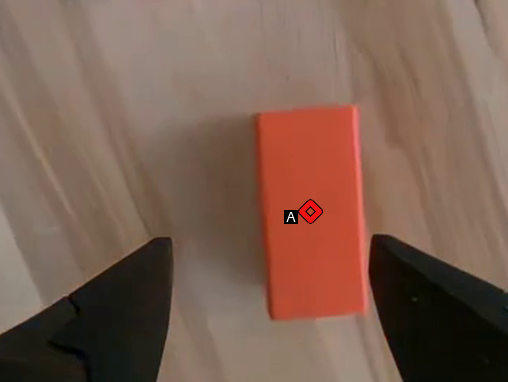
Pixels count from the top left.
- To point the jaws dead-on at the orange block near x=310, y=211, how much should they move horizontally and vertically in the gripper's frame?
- Just 11 millimeters right and 1 millimeter up.
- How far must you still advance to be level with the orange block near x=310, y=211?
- The orange block near x=310, y=211 is 22 millimeters ahead.
